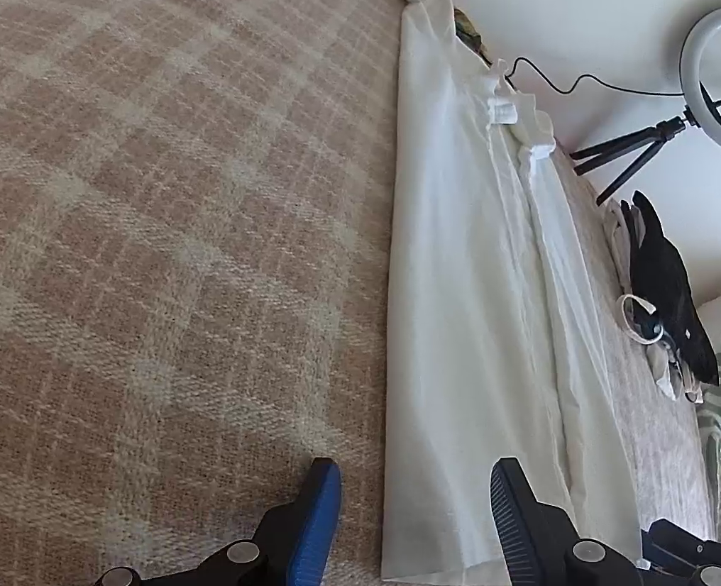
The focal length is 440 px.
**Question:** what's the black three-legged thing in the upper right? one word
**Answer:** Tripod

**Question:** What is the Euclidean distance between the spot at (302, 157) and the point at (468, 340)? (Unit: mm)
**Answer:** The vector from the spot at (302, 157) to the point at (468, 340) has a length of 104 mm.

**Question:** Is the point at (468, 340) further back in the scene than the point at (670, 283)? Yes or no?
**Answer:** no

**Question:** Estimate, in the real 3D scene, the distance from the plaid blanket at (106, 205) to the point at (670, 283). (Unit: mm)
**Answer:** Straight-line distance, the plaid blanket at (106, 205) to the point at (670, 283): 555 mm.

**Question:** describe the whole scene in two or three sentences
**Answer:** A piece of white fabric lies on a brown and cream plaid cloth surface, with dark gripper fingers at the bottom of the view. Toward the right there's a black tripod holding a white ring-shaped object, with a dark cable near it. A dark bundle and some other items sit at the right side.

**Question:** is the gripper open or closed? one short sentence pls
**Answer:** The gripper is open.

